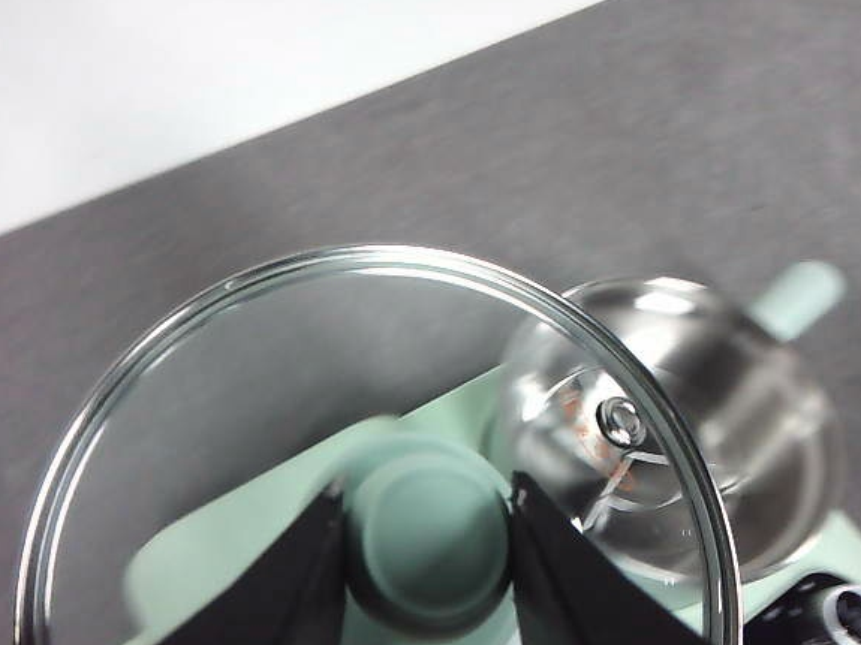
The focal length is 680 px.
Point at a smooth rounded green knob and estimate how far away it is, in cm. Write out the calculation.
Position in the image: (427, 517)
Edge pixels: (426, 455), (431, 636)
Size in the image = √((431 - 426)² + (636 - 455)²) = 181 px
Physical size ≈ 2.7 cm
Distance = focal length · physical size / size in the image = 680 · 2.7 / 181 = 10.1 cm
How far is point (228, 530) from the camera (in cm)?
33.7
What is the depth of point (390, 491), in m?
0.108
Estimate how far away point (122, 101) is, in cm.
49.4
